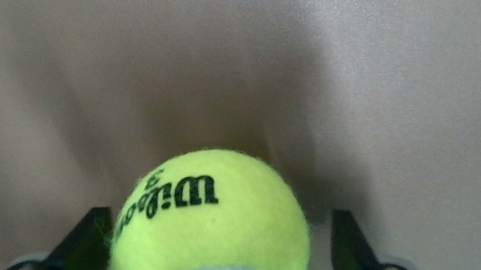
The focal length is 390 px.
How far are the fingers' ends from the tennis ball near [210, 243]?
5.5 centimetres.

